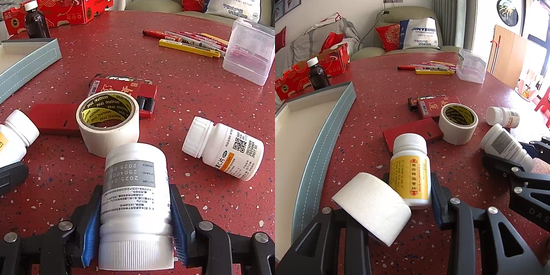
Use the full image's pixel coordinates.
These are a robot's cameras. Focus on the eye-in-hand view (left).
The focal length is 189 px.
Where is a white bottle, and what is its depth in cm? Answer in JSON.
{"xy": [136, 202], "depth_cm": 8.6}
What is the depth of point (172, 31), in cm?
34.0
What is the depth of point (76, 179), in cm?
13.5
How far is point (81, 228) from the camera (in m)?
0.08
